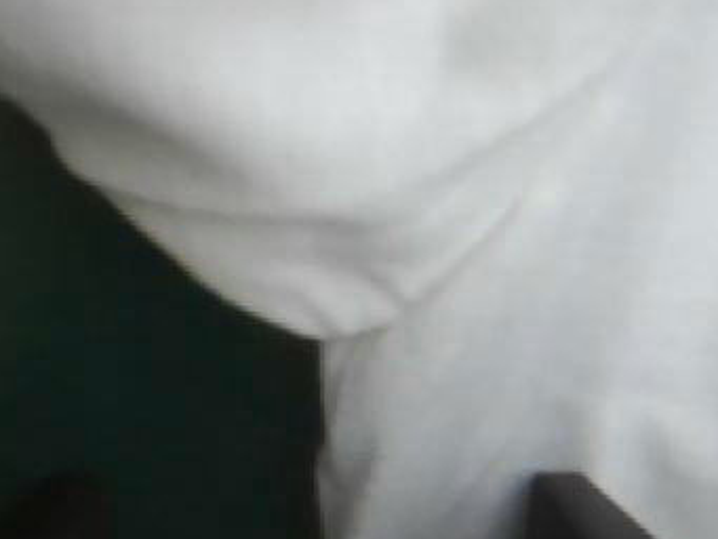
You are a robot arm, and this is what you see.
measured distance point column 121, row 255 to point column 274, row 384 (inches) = 1
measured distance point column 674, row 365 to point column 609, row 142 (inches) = 1
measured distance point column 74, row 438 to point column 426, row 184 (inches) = 2
